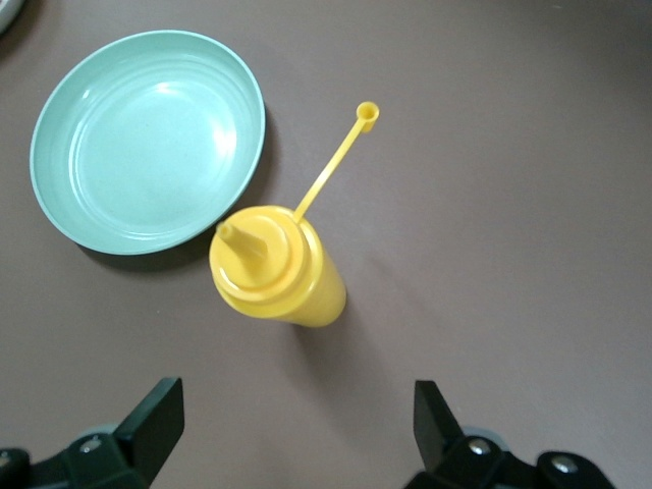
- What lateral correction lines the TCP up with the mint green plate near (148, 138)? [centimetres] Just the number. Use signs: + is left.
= +14.3
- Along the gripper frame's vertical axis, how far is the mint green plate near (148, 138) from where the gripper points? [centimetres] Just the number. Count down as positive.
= -13.2
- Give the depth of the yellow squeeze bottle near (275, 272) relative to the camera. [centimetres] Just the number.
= 14.7
